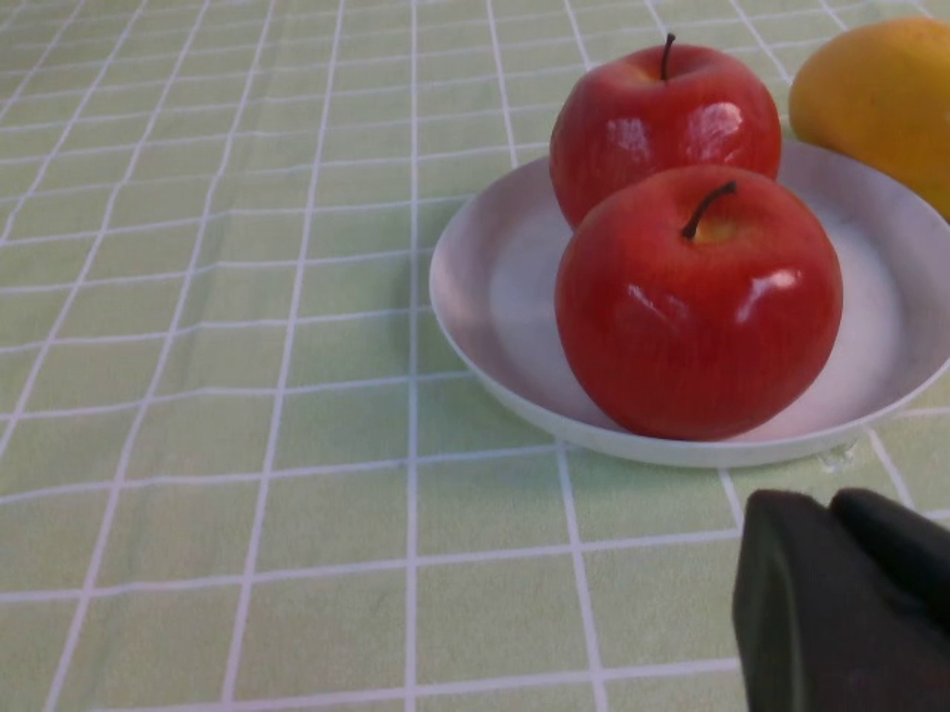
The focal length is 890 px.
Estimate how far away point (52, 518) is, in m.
0.28
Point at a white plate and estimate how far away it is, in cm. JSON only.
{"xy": [499, 248], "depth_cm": 35.9}
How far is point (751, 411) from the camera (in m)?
0.25
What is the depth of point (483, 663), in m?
0.23
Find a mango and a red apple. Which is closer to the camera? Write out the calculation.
Mango: pixel (869, 97), depth ≈ 34.2 cm
Red apple: pixel (698, 295), depth ≈ 23.1 cm
Comparison: 23.1 < 34.2
Answer: red apple
